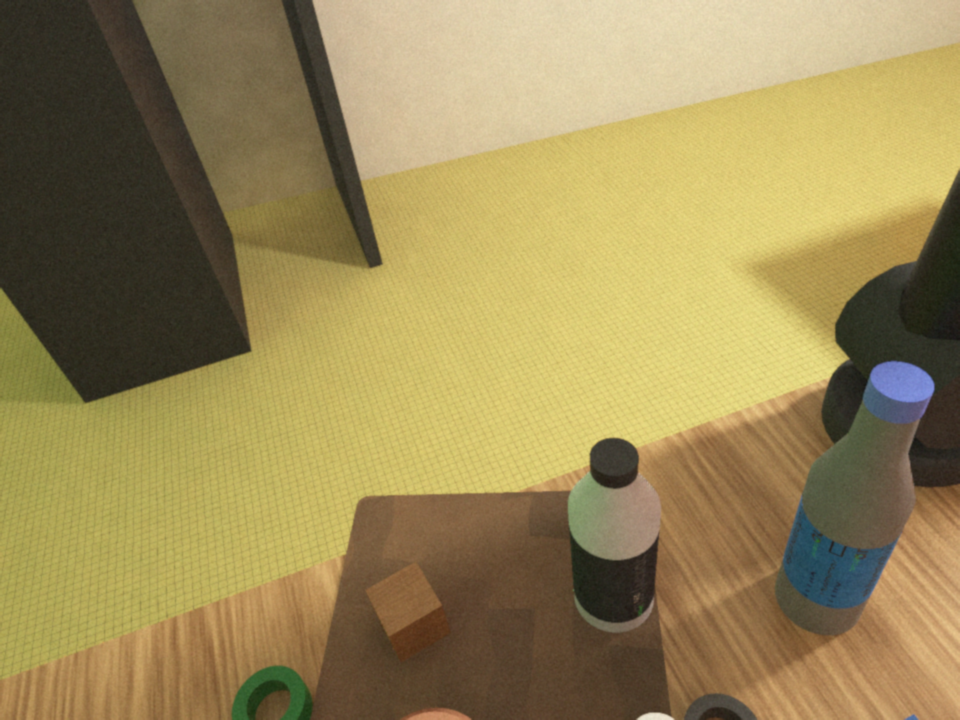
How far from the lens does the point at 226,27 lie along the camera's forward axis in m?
2.204

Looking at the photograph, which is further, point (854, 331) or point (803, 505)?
point (854, 331)

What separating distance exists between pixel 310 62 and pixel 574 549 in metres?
1.666

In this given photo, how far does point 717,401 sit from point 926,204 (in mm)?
1031

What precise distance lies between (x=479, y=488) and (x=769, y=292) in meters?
0.957

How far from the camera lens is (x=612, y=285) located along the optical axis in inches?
79.52

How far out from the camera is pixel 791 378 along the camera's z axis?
66.55 inches

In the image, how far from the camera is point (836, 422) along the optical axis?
623 millimetres

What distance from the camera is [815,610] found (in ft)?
1.654

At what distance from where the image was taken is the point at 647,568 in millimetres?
491

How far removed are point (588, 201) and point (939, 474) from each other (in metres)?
1.865

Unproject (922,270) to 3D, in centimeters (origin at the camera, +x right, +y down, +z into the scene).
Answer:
(32.5, -6.6, 53.1)

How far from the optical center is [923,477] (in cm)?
58.6

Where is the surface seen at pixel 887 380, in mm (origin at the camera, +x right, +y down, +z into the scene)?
(217, 11, 386)

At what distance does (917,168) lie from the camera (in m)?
2.247

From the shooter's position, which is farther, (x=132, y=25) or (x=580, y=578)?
(x=132, y=25)

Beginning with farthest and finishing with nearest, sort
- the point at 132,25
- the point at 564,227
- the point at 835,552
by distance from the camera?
the point at 564,227 → the point at 132,25 → the point at 835,552
